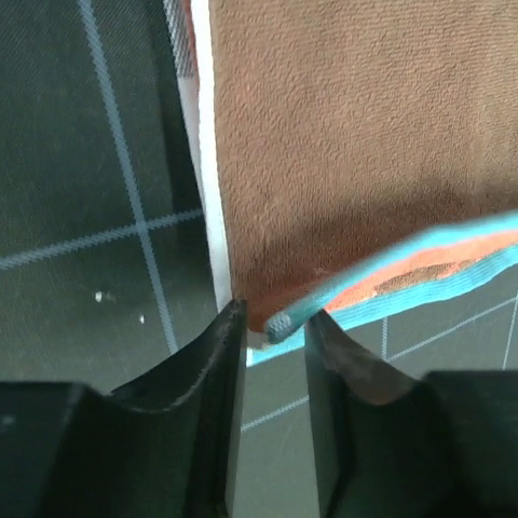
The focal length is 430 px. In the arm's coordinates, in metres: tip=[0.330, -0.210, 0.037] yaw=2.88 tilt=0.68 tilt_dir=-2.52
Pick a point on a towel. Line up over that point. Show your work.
Towel: pixel (403, 130)
Spot straight below the gripper: (275, 313)
Error right in the picture ≈ 0.062 m
Error up in the picture ≈ 0.059 m
Picture right, in the arm's axes = (cos(yaw), sin(yaw)) = (cos(2.88), sin(2.88)) = (-0.966, 0.259)
Picture up, in the arm's axes = (-sin(yaw), cos(yaw)) = (-0.259, -0.966)
Move = error right * picture right + error up * picture up = 0.062 * (-0.966, 0.259) + 0.059 * (-0.259, -0.966) = (-0.075, -0.041) m
New position = tip + move = (0.330, -0.210) + (-0.075, -0.041) = (0.255, -0.251) m
Length of the move = sqrt((-0.075)^2 + (-0.041)^2) = 0.085 m
Already lined up (within 0.02 m)? 0.085 >= 0.02, so no
